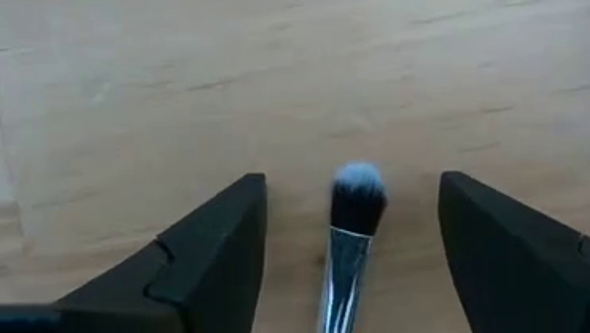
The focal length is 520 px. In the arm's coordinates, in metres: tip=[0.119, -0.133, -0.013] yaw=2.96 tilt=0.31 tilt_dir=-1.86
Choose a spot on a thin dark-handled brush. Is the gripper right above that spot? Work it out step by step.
Thin dark-handled brush: pixel (347, 258)
Going straight down, the gripper lands at: (362, 193)
Error right in the image ≈ -0.003 m
Error up in the image ≈ -0.014 m
Image right, in the arm's axes = (cos(yaw), sin(yaw)) = (cos(2.96), sin(2.96)) = (-0.984, 0.181)
Image up, in the arm's axes = (-sin(yaw), cos(yaw)) = (-0.181, -0.984)
Move = error right × image right + error up × image up = -0.003 × (-0.984, 0.181) + (-0.014) × (-0.181, -0.984) = (0.005, 0.013) m
Goal = tip + move = (0.119, -0.133) + (0.005, 0.013) = (0.124, -0.120) m
Distance to move = √(0.005² + 0.013²) = 0.014 m
Lined up (within 0.02 m)? 0.014 < 0.02, so yes
